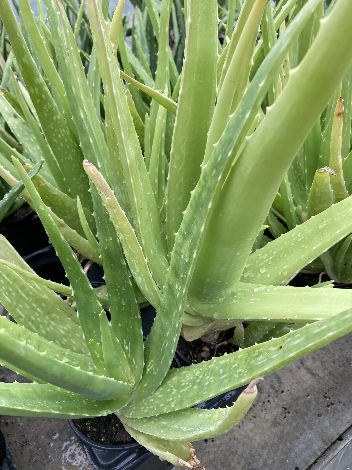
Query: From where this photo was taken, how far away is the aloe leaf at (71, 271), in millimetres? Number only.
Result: 493
